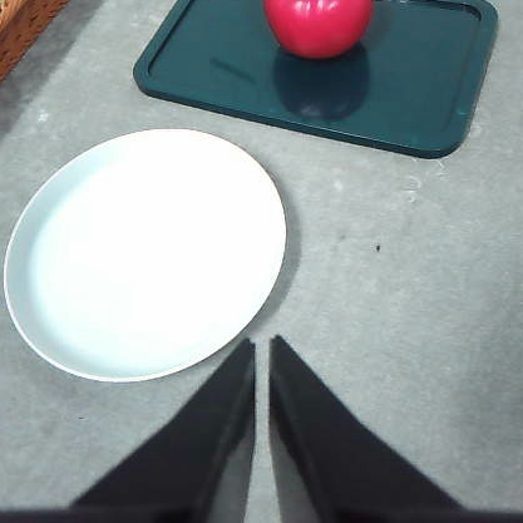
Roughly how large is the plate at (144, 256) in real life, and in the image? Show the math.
True span ≈ 18.4 cm
Edges: (14, 320), (276, 189)
Apparent span = √((276 − 14)² + (320 − 189)²) = 293 px
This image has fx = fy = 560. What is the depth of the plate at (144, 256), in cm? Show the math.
Distance = focal length × true span / apparent span = 560 × 18.4 / 293 = 35.2 cm
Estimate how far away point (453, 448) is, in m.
0.297
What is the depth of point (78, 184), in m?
0.410
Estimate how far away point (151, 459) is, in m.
0.076
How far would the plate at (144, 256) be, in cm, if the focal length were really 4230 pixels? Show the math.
Distance = focal length × true span / apparent span = 4230 × 18.4 / 293 = 265.6 cm
